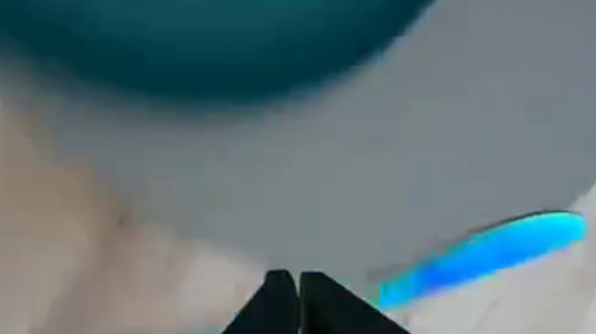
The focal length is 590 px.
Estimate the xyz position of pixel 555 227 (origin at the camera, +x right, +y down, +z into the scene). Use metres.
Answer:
(0.118, 0.029, 0.286)

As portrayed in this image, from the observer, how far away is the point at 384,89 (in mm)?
234

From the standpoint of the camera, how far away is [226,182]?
0.21 metres

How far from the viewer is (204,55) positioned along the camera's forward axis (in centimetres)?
18.9

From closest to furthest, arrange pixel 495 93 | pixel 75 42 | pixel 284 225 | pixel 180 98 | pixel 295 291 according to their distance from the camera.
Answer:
pixel 295 291, pixel 75 42, pixel 180 98, pixel 284 225, pixel 495 93

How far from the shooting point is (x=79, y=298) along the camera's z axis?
18.9 cm

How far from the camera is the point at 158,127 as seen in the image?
19.5cm

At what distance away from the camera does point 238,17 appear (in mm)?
193

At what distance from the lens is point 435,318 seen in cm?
26.0

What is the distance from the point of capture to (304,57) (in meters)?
0.21

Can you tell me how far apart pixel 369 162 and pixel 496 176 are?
66 millimetres

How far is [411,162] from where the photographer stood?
24.4 cm

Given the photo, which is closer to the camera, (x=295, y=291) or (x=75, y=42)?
(x=295, y=291)

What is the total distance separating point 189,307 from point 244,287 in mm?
22

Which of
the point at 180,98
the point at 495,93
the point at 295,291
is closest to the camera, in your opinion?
the point at 295,291

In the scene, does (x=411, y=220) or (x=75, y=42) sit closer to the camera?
(x=75, y=42)

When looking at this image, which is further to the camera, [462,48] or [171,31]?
[462,48]

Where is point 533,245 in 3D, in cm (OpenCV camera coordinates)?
(10.7, 3.7, 28.1)

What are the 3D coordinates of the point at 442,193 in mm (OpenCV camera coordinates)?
(59, 11, 252)

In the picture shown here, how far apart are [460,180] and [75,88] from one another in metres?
0.16

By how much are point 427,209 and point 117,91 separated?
0.444 ft

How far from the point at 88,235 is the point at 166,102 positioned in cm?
5.1

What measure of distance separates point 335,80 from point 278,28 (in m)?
0.03
